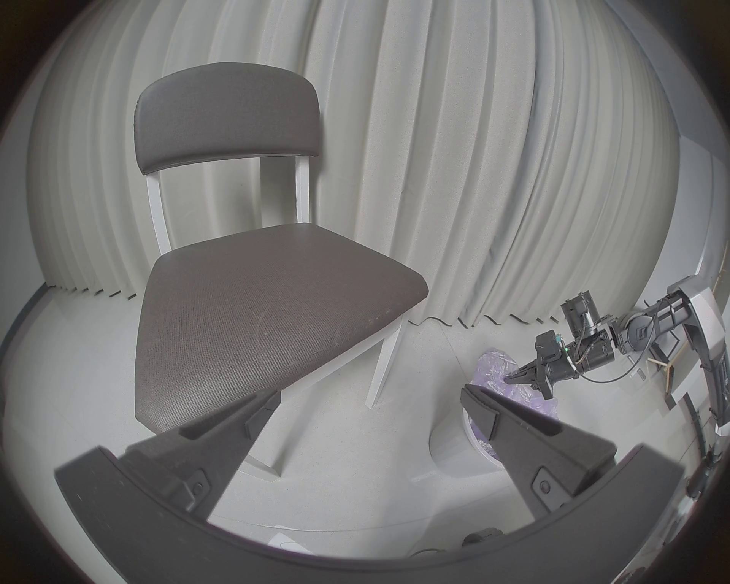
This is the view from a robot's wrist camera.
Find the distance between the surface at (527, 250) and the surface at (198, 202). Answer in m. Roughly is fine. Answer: Close to 1.34 m.
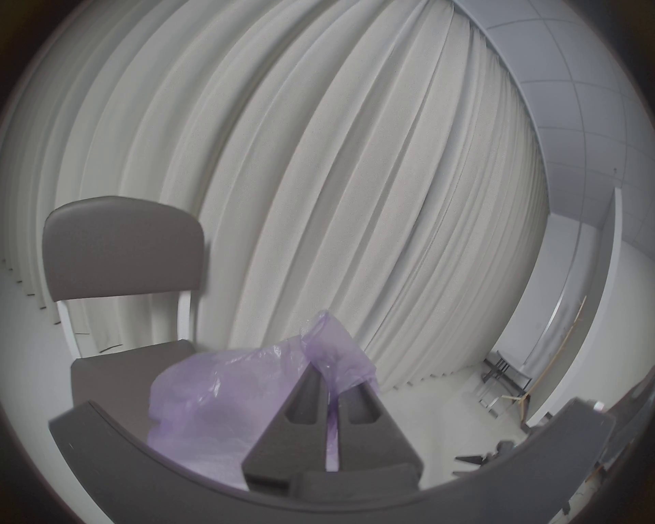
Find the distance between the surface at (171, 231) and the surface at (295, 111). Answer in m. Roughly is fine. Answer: Close to 0.47 m.
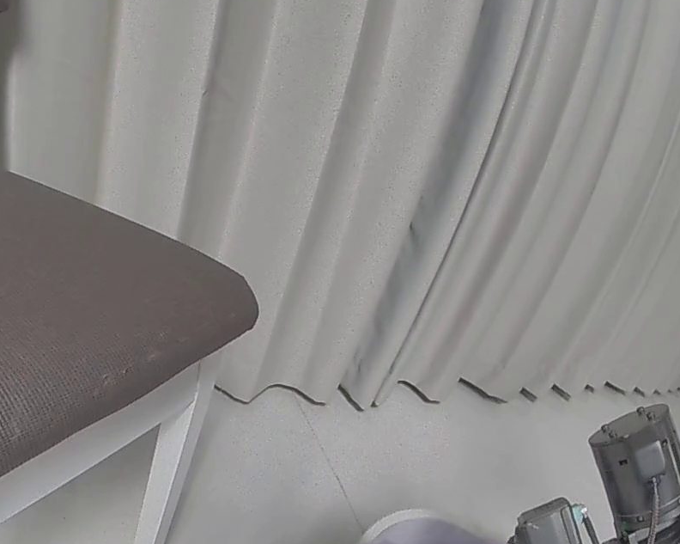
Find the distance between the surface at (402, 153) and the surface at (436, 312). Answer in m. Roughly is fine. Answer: Close to 0.41 m.
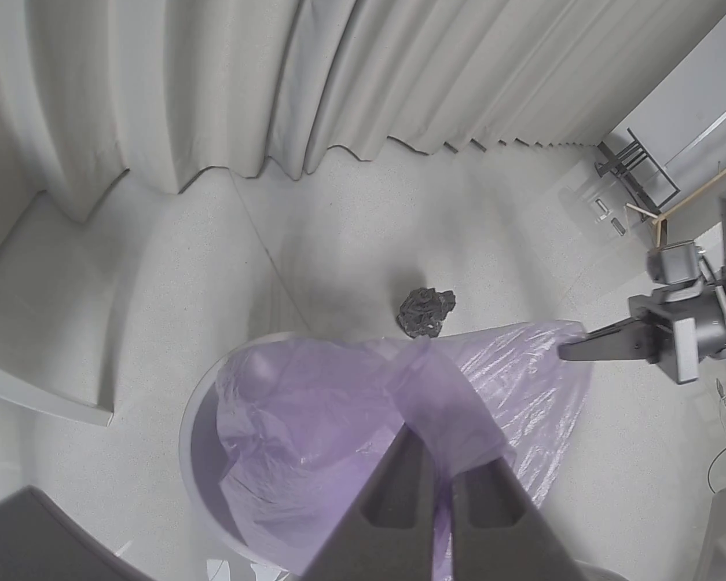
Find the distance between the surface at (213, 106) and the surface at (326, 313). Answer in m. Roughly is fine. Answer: Close to 0.45 m.
